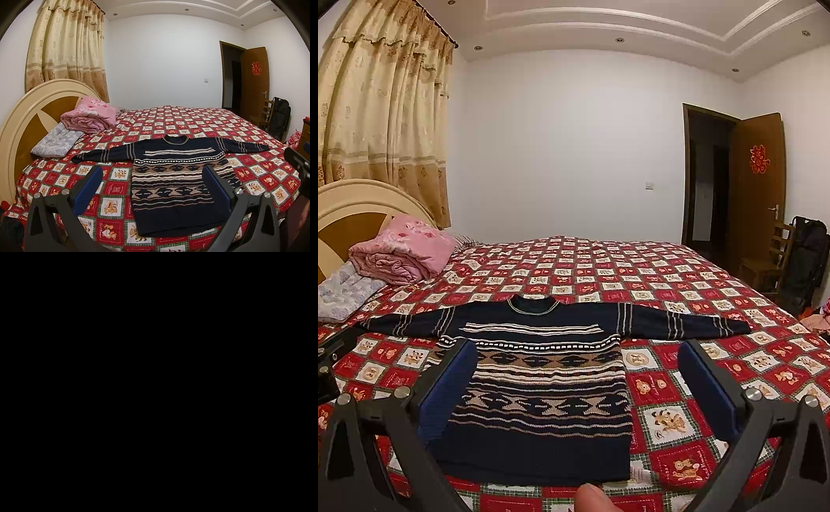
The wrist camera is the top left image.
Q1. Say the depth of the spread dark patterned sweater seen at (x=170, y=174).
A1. 455 millimetres.

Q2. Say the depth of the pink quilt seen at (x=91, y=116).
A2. 898 millimetres.

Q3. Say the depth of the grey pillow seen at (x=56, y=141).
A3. 680 millimetres.

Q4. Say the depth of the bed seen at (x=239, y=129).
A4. 828 millimetres.

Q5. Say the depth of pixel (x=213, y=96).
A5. 2317 millimetres.

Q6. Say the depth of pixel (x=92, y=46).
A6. 1206 millimetres.

